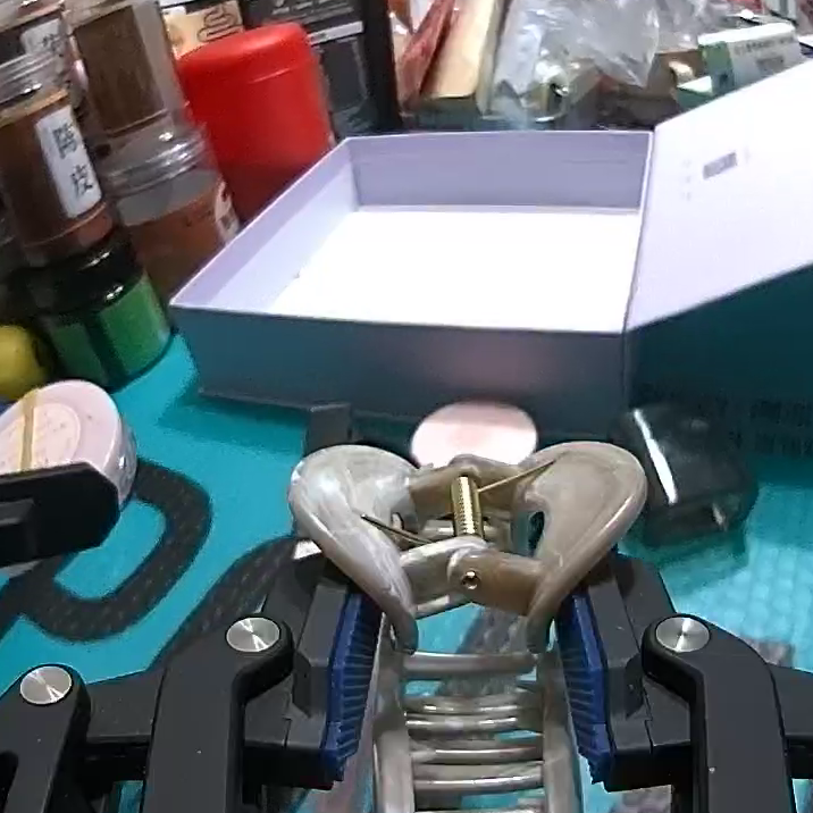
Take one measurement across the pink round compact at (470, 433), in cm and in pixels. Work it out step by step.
True span ≈ 5.0 cm
Endpoints: (413, 435), (536, 431)
Apparent span = √((536 - 413)² + (435 - 431)²) = 123 px
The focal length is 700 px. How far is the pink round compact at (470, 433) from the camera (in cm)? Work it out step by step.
Depth = focal length · true span / apparent span = 700 · 5.0 / 123 = 28.5 cm
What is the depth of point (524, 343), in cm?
27.5
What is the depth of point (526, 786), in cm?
8.9
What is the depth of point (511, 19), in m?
0.55
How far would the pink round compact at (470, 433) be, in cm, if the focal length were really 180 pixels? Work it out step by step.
Depth = focal length · true span / apparent span = 180 · 5.0 / 123 = 7.3 cm
